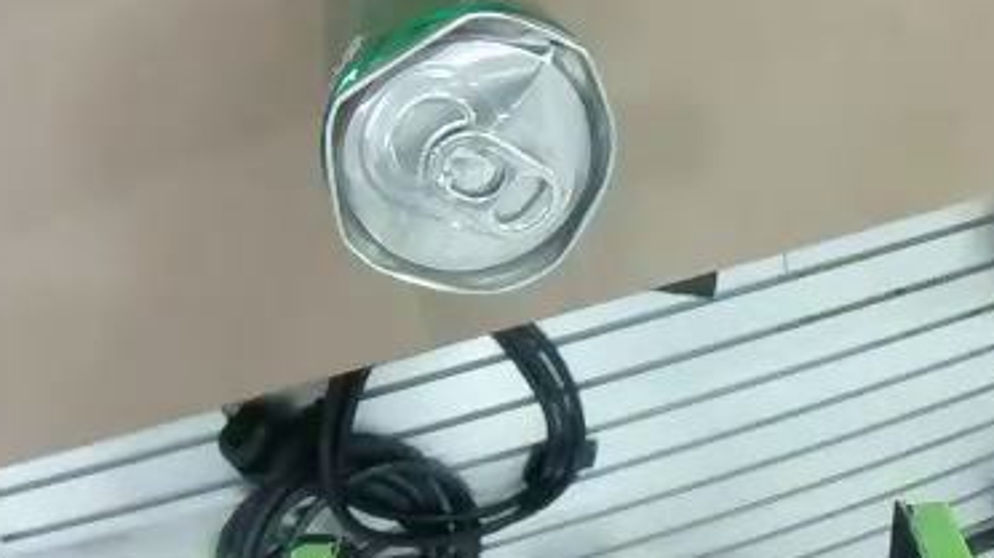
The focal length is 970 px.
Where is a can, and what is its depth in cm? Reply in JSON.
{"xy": [466, 134], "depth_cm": 15.9}
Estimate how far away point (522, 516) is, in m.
0.52
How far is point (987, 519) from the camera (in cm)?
63.9
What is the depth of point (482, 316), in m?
0.33
